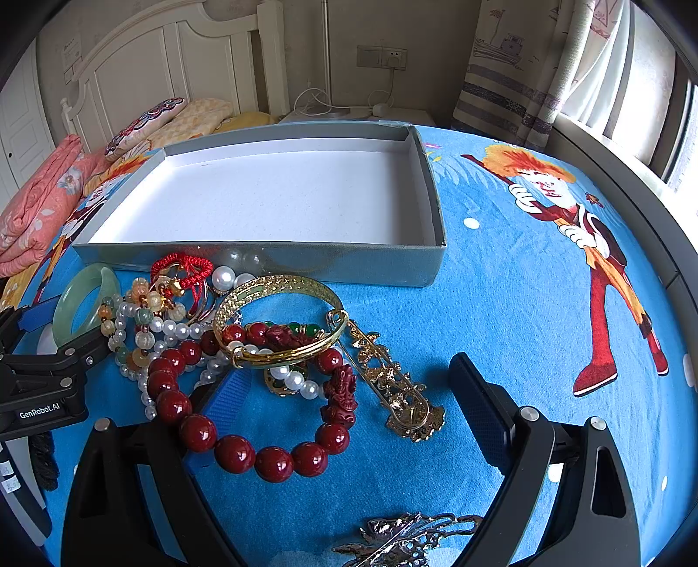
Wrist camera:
1 in — is the spot at (221, 477) closer than that to the camera?
No
Along the camera's optical axis, how much farther is the spot at (475, 98) than the spot at (250, 388)?
The spot at (475, 98) sits 16.3 in further back.
How much distance separates the camera from the spot at (500, 333)?
I'd estimate 5.0 in.
